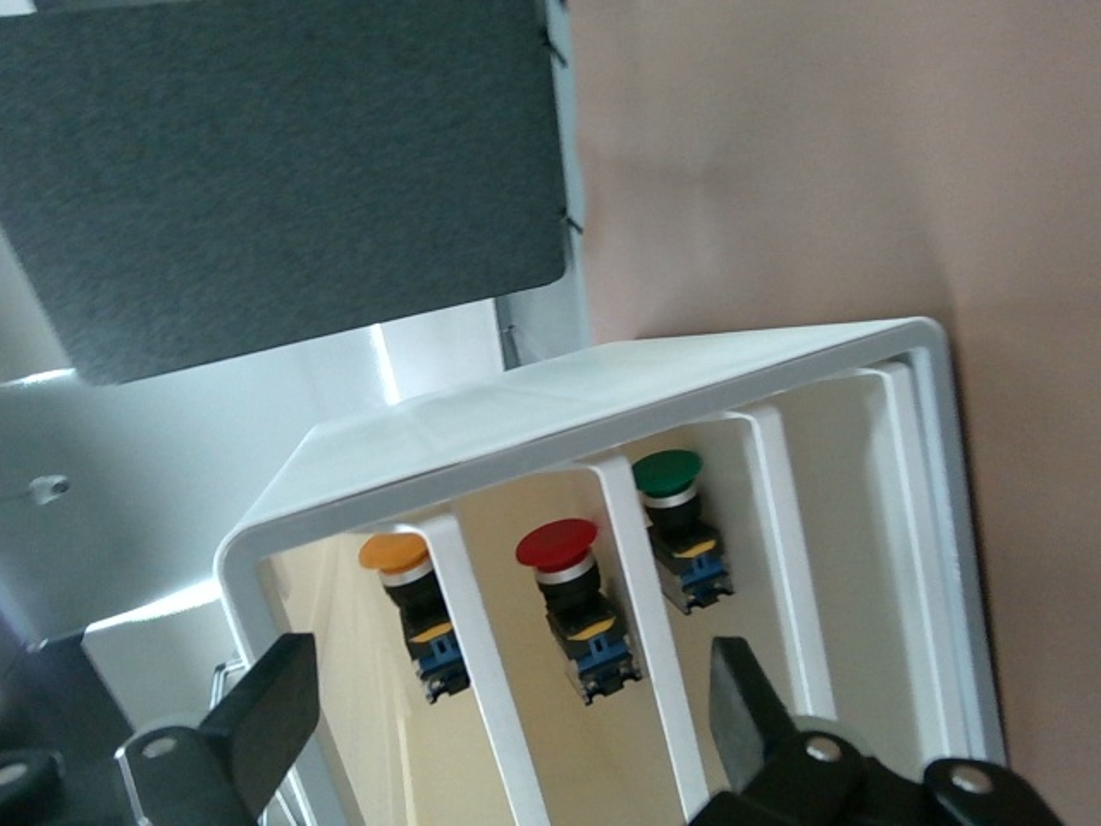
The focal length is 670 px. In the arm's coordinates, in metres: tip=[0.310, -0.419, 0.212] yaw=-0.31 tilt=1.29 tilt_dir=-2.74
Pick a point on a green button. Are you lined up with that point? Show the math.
Green button: at (663, 474)
Going straight down, the gripper lands: right of the picture
Error right in the picture ~ -0.113 m
Error up in the picture ~ -0.091 m
Picture right, in the arm's axes = (cos(yaw), sin(yaw)) = (cos(-0.31), sin(-0.31)) = (0.952, -0.305)
Picture up, in the arm's axes = (-sin(yaw), cos(yaw)) = (0.305, 0.952)
Move = error right * picture right + error up * picture up = -0.113 * (0.952, -0.305) + (-0.091) * (0.305, 0.952) = (-0.135, -0.052) m
Target = tip + move = (0.310, -0.419) + (-0.135, -0.052) = (0.175, -0.471) m
Length of the move = sqrt((-0.135)**2 + (-0.052)**2) = 0.145 m
Lined up (within 0.02 m)? 0.145 >= 0.02, so no
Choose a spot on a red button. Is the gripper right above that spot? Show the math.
Red button: at (556, 546)
Going straight down, the gripper lands: right of the picture
Error right in the picture ~ -0.091 m
Error up in the picture ~ -0.088 m
Picture right, in the arm's axes = (cos(yaw), sin(yaw)) = (cos(-0.31), sin(-0.31)) = (0.952, -0.305)
Picture up, in the arm's axes = (-sin(yaw), cos(yaw)) = (0.305, 0.952)
Move = error right * picture right + error up * picture up = -0.091 * (0.952, -0.305) + (-0.088) * (0.305, 0.952) = (-0.113, -0.056) m
Target = tip + move = (0.310, -0.419) + (-0.113, -0.056) = (0.197, -0.475) m
Length of the move = sqrt((-0.113)**2 + (-0.056)**2) = 0.126 m
Lined up (within 0.02 m)? 0.126 >= 0.02, so no
